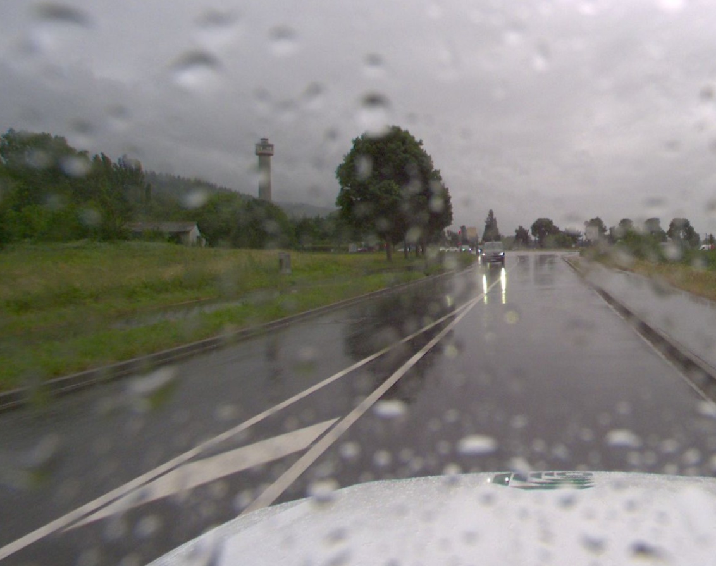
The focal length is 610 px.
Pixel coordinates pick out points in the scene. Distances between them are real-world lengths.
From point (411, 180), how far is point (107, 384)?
47215 millimetres

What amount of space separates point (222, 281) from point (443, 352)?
56.8 feet

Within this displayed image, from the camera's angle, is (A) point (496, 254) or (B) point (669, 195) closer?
(B) point (669, 195)

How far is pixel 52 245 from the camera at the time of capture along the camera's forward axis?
91.7 metres

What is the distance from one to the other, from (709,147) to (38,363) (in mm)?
12120

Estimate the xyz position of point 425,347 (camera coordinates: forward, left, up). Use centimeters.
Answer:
(919, -105, -93)

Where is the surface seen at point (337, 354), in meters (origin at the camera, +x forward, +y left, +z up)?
(9.39, 0.19, -1.01)

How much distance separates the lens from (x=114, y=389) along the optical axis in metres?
10.4

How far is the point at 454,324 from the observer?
1199cm

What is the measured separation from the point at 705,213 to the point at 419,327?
659 cm

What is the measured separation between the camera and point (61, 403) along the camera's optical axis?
31.6ft

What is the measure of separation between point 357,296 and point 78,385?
38.2ft

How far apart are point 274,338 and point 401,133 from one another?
3900 cm

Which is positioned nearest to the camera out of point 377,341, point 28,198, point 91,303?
point 377,341

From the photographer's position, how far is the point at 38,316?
621 inches

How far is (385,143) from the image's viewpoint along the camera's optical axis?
50771mm

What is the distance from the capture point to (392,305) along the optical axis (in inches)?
979

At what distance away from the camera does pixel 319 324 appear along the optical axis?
17617 mm

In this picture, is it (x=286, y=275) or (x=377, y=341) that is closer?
(x=377, y=341)

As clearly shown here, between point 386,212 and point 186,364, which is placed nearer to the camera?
point 186,364

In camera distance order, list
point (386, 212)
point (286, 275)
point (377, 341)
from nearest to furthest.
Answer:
point (377, 341), point (286, 275), point (386, 212)

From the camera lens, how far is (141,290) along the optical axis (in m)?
20.5

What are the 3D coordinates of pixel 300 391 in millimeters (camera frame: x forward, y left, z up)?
(7118, 520, -1129)
